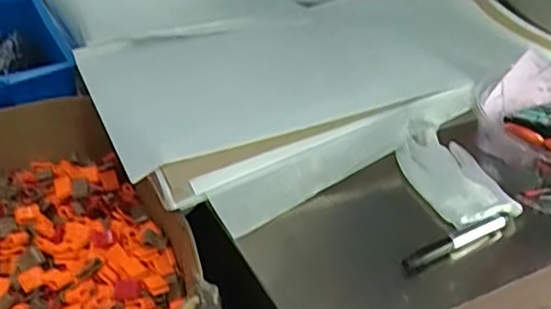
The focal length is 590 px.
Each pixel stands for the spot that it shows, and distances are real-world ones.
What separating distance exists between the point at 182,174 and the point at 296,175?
0.125 m

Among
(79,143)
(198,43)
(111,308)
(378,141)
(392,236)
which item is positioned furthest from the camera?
(198,43)

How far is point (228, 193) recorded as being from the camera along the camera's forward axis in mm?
615

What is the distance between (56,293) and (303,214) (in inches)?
10.86

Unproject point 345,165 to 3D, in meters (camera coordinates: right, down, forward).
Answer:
(0.078, 0.012, 0.662)

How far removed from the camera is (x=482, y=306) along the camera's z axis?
0.530m

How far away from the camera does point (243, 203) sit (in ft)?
2.030

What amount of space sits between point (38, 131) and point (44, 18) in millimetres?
253

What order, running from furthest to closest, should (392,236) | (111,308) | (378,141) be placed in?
(392,236)
(378,141)
(111,308)

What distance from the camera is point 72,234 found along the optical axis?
675 mm

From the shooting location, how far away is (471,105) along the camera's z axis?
2.365 feet

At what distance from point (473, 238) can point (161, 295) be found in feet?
1.078

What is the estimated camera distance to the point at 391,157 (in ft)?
2.288

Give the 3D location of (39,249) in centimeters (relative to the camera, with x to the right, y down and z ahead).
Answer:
(-26.2, 10.5, 65.4)

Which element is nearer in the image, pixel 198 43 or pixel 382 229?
pixel 382 229

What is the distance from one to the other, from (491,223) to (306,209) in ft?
0.633

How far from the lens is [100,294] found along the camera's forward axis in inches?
24.15

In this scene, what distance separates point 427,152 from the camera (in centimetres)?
70.2

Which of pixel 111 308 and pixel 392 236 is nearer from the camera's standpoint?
pixel 111 308

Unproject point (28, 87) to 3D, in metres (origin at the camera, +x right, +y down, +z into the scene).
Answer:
(-0.359, -0.098, 0.857)

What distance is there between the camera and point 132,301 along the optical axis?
60.8 cm

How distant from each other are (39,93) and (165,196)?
34.6 centimetres
